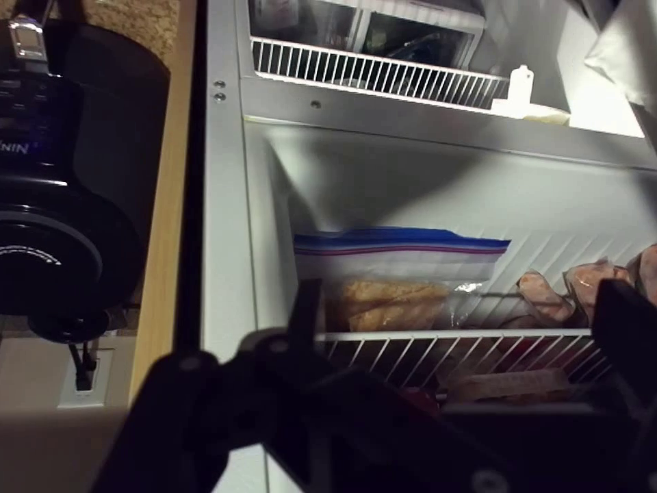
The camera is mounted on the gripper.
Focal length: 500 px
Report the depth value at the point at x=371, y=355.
52.7 cm.
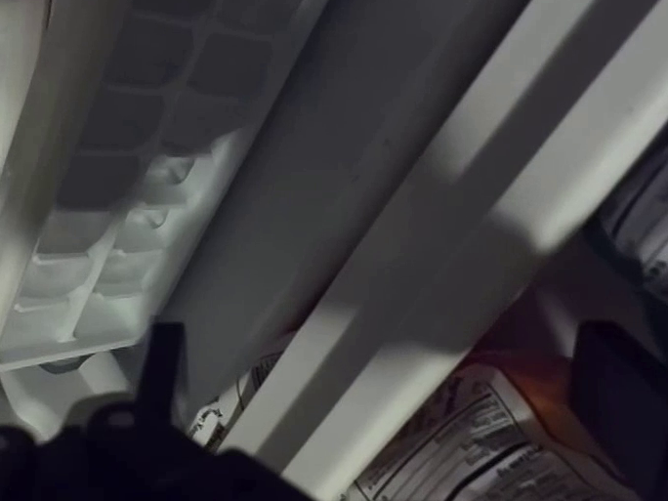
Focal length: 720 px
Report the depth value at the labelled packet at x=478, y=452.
19.4 cm.
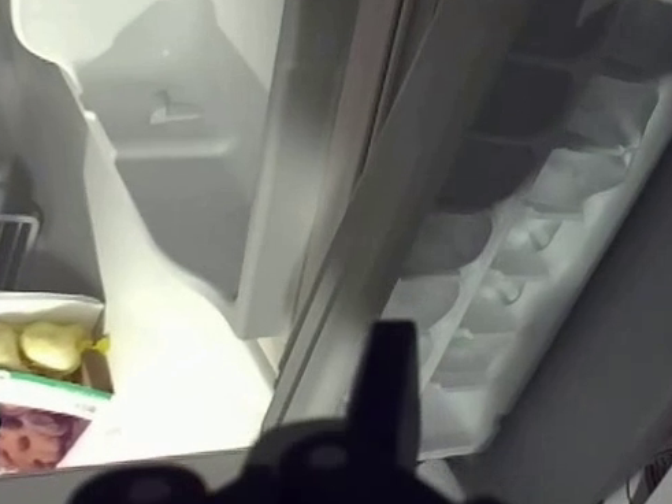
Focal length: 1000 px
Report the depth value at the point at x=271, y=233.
62.3 cm.
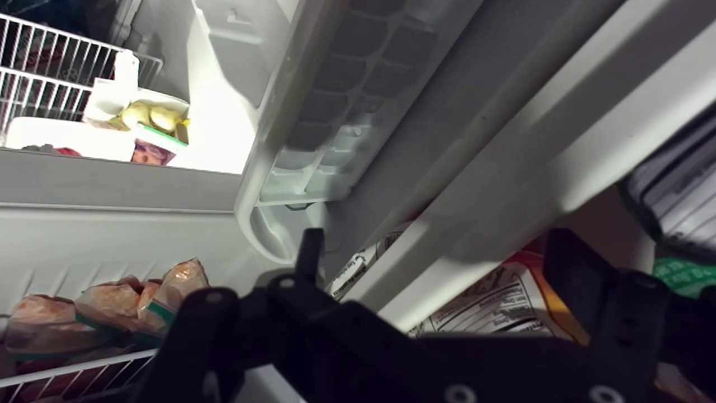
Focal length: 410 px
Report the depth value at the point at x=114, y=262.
52.2 cm.
